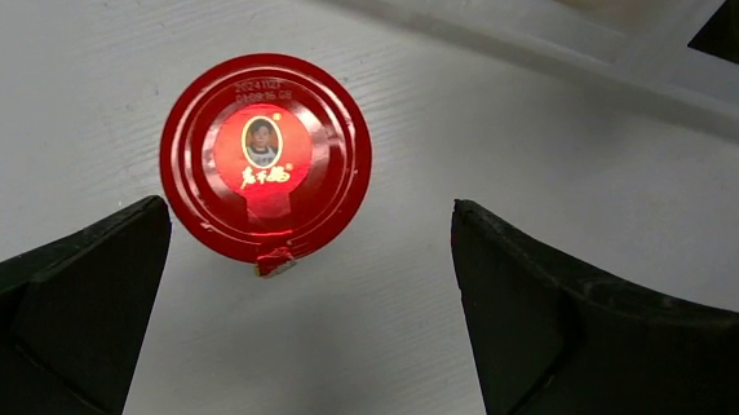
left/right shift for the red lid: Left by 13 millimeters
